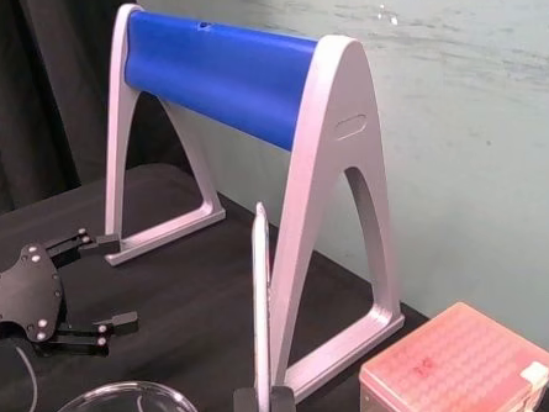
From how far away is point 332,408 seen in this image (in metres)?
0.387

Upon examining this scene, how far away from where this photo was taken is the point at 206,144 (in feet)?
4.118

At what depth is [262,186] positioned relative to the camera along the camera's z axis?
44.35 inches

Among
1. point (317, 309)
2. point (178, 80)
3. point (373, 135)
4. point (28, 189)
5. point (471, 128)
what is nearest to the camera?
point (373, 135)

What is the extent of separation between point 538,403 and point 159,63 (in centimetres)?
41.3

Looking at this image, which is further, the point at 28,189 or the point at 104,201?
the point at 28,189

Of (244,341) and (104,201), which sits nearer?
(244,341)

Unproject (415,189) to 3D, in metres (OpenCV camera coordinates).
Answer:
(0.217, -0.025, 0.776)

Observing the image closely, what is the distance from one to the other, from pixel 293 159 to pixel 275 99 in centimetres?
4.7

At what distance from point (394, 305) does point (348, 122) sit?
202 millimetres

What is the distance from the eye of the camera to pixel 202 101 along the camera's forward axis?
1.283ft

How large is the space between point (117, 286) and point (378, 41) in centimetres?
50.2

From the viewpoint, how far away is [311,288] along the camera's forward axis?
516mm

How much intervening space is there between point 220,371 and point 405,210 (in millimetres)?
487

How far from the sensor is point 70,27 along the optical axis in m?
0.791

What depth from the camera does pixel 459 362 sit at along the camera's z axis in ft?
1.165

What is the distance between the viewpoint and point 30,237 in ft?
2.063

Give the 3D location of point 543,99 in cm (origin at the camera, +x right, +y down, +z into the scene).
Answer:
(30.4, -12.1, 58.0)

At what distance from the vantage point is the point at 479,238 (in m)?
0.716

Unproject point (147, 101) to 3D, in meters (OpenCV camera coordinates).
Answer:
(-0.280, -0.229, 1.058)

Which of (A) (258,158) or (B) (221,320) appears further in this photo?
(A) (258,158)

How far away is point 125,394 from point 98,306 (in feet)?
0.834

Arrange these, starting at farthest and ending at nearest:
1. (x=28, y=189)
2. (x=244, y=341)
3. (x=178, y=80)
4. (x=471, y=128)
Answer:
(x=28, y=189) > (x=471, y=128) > (x=244, y=341) > (x=178, y=80)
